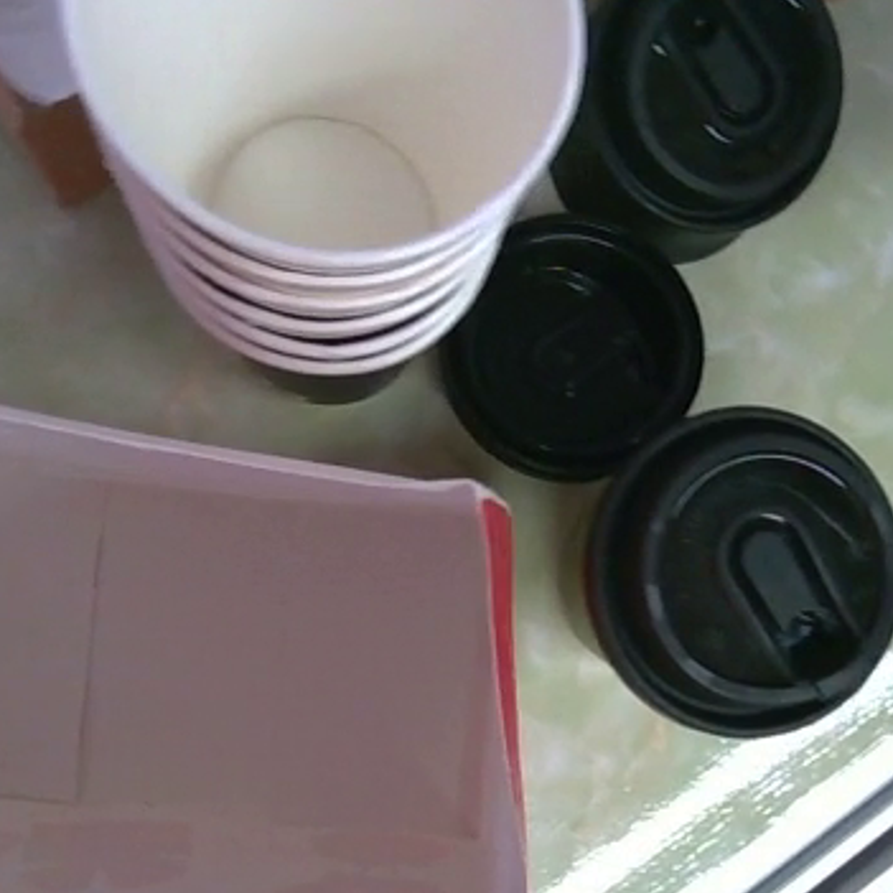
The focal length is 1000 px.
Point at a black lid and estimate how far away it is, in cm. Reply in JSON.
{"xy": [576, 354], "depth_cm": 35.4}
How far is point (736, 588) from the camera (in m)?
0.25
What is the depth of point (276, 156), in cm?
26.4
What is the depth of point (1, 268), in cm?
34.0
